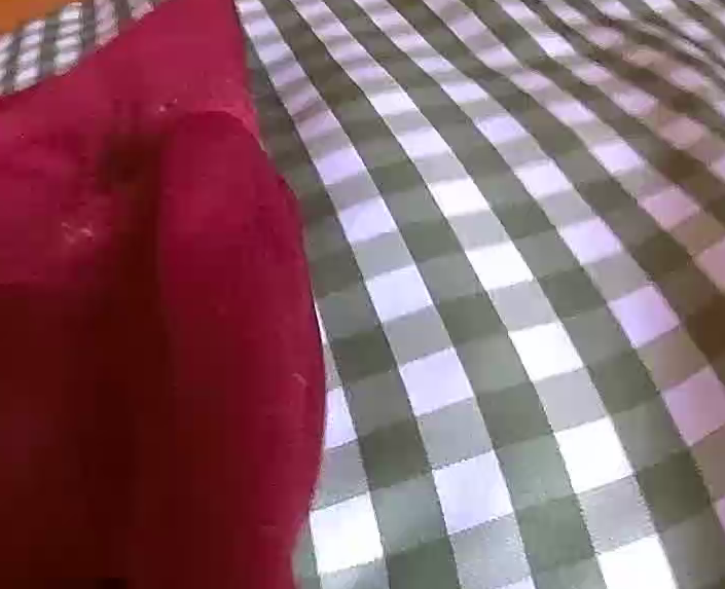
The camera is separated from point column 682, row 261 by 153 mm.
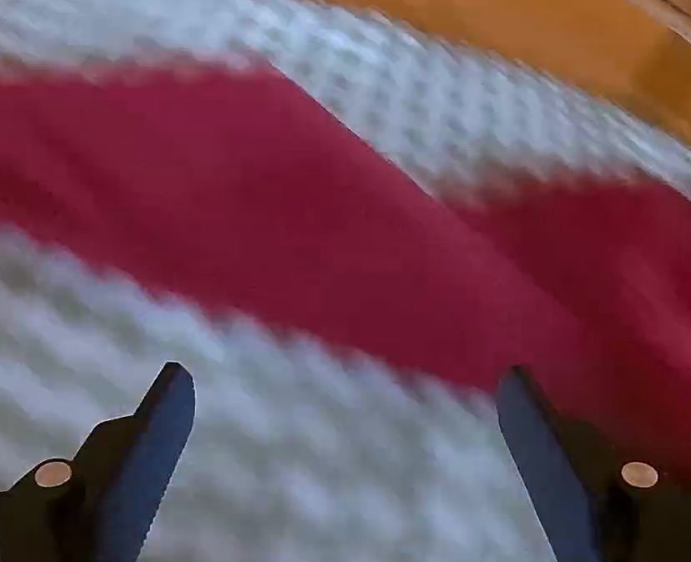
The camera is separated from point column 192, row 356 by 202 mm.
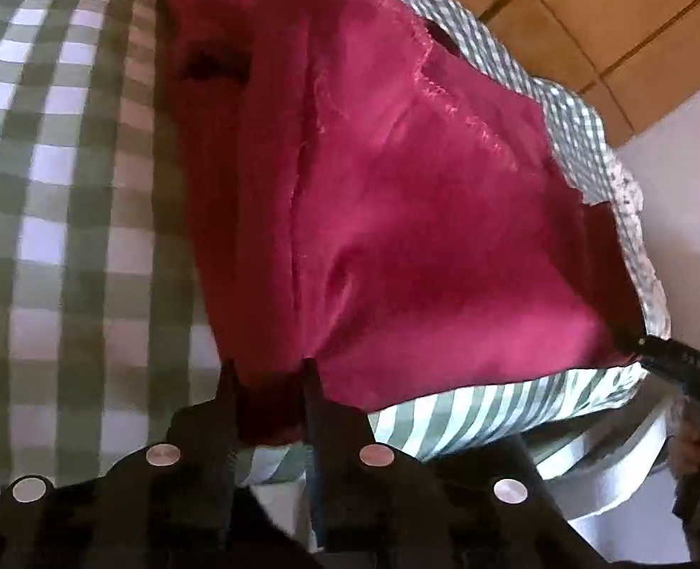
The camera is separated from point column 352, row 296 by 160 mm.
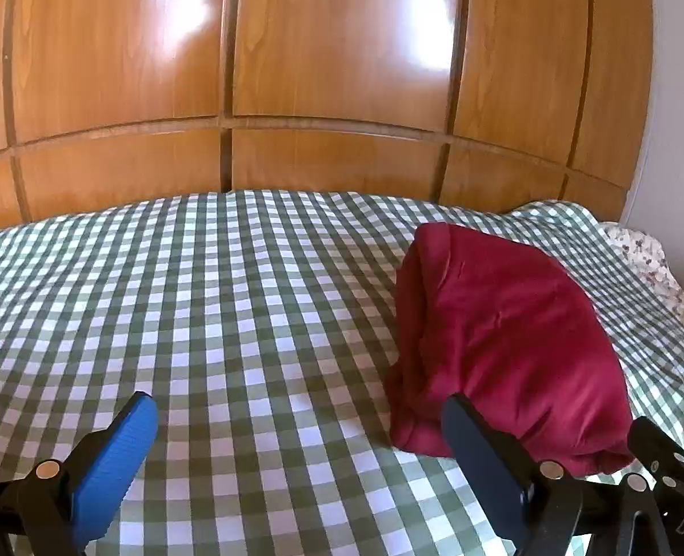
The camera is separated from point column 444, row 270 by 302 mm.
